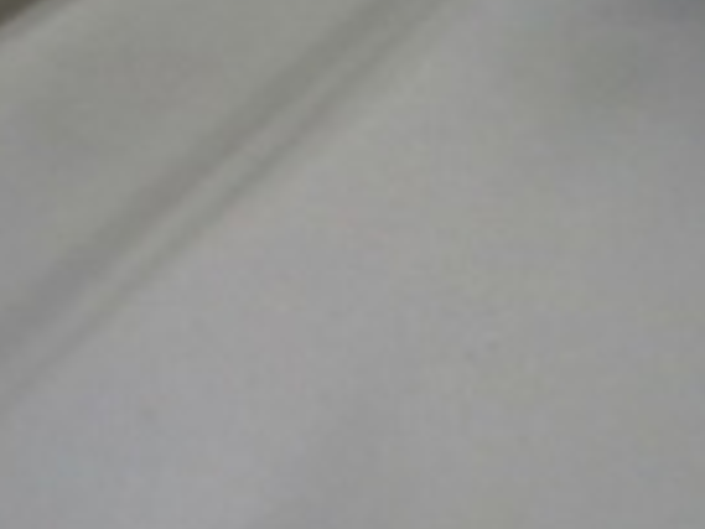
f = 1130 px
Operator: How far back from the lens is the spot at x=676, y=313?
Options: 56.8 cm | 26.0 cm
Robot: 26.0 cm
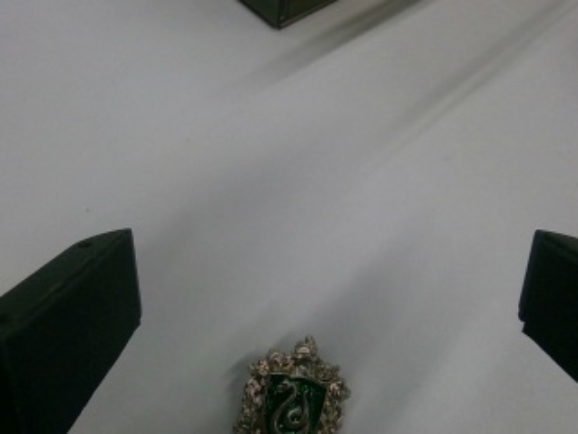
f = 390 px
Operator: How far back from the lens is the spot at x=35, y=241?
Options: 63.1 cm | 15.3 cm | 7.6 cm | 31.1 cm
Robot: 15.3 cm
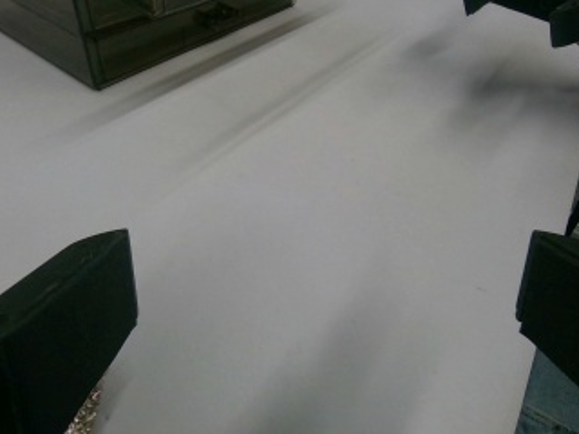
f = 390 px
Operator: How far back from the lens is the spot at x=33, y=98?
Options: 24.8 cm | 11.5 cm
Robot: 24.8 cm
